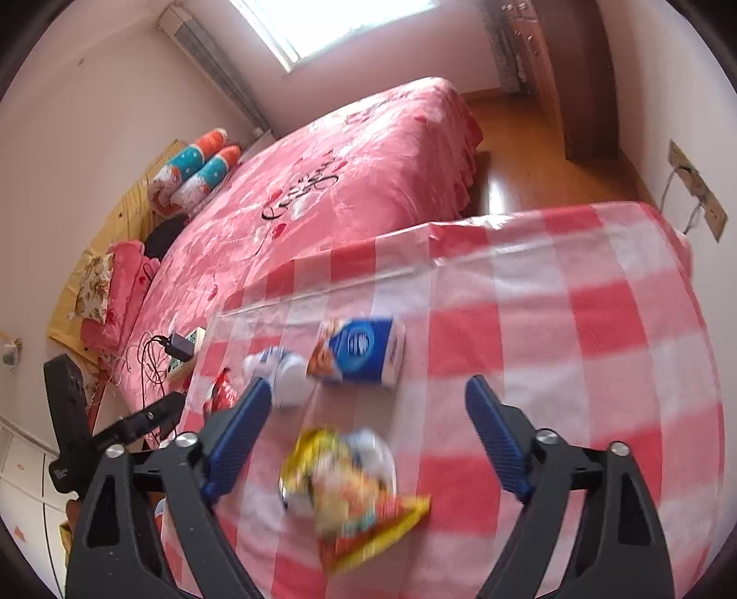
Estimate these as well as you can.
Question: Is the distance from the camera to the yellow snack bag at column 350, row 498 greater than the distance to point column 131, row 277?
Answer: no

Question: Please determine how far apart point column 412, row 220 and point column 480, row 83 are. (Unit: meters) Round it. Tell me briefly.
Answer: Roughly 1.97 m.

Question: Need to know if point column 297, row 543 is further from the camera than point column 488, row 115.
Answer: no

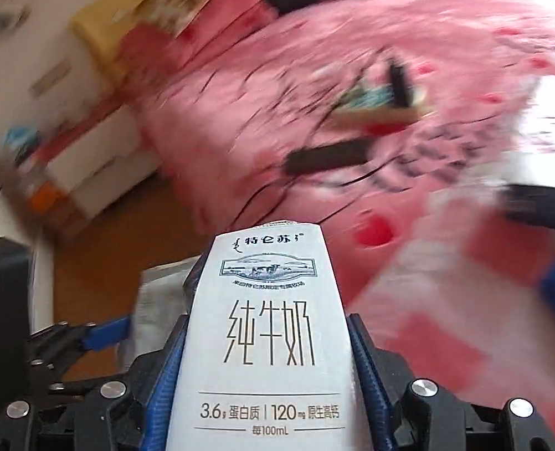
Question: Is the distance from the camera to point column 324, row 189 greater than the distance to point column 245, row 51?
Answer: no

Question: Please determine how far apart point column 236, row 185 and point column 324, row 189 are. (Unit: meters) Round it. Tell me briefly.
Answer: Roughly 0.19 m.

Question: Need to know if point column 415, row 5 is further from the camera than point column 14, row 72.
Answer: no

